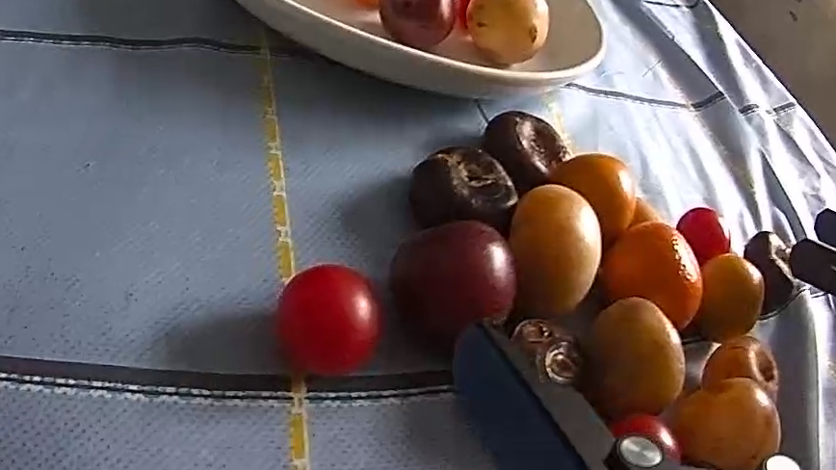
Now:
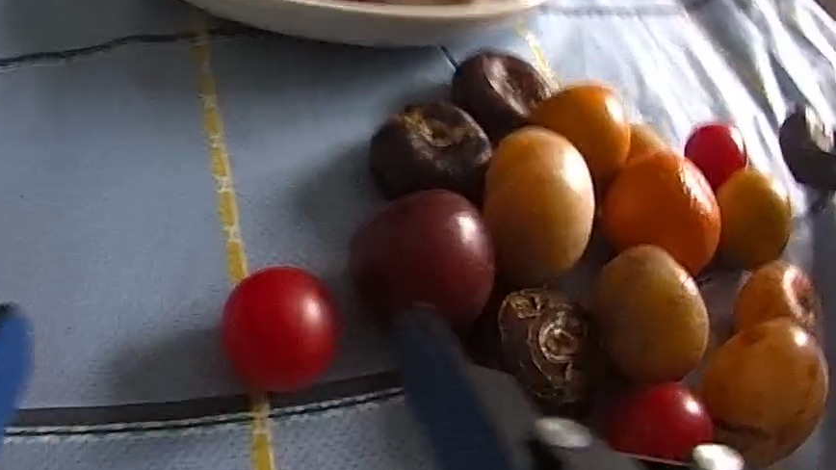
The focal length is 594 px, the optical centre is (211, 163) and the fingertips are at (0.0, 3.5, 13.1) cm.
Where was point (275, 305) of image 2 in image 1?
[332, 298]
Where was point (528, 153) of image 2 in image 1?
[552, 204]
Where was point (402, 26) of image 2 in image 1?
[449, 76]
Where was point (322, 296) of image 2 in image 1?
[372, 297]
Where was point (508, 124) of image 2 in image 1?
[532, 179]
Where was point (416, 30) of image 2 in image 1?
[460, 82]
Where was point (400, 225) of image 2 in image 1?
[438, 248]
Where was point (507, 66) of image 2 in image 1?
[535, 128]
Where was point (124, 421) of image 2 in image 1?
[174, 386]
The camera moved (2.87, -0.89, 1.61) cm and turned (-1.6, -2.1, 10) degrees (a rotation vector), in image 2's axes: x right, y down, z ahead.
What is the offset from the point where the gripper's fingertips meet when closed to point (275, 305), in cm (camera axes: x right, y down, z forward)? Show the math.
Same point in image 1: (332, 298)
Lens distortion: small
Without the rotation = (332, 298) rotated by (1.6, 2.1, -10) degrees = (374, 257)
Shift in x = 374 − 275 = 99 px
Pixels from centre = 374 − 211 = 163 px
Depth = (focal length × move right − pixels from centre × move ahead) ÷ shift = (594 × 2.87 − 163 × 1.61) ÷ 99 = (1704.78 − 262.43) ÷ 99 = 1442.35 ÷ 99 = 14.6 cm
Right of the camera = (x − centre x) × depth ÷ focal length = (275 − 211) × 14.6 ÷ 594 = 1.6 cm
Down from the camera = (y − centre y) × depth ÷ focal length = (305 − 163) × 14.6 ÷ 594 = 3.5 cm
Offset = (right, down, depth) − fingertips = (1.6, 3.5, 14.6) − (0.0, 3.5, 13.1) = (1.6, 0.0, 1.5) cm
If I closed now, would that point be between the fingertips? maybe
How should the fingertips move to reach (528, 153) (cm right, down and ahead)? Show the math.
Same point in image 1: (552, 204)
Lens distortion: too large to triangulate
Estimated depth ≈ 15.1 cm
Right of the camera ≈ 9.0 cm
Down from the camera ≈ -0.3 cm
Offset = (right, down, depth) − fingertips = (9.0, -0.3, 15.1) − (0.0, 3.5, 13.1) = (9.0, -3.8, 2.0) cm
If I closed now, would that point be between the fingertips? no
